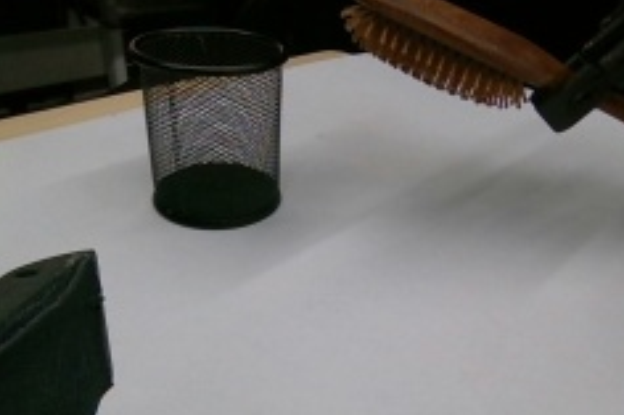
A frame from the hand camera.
A tool is carried from the brown wooden paddle hairbrush straight over to the cup. Does it head left or right in the picture?
left
To carry something from the brown wooden paddle hairbrush over to the cup, which direction in the camera image does the arm travel, left or right?
left
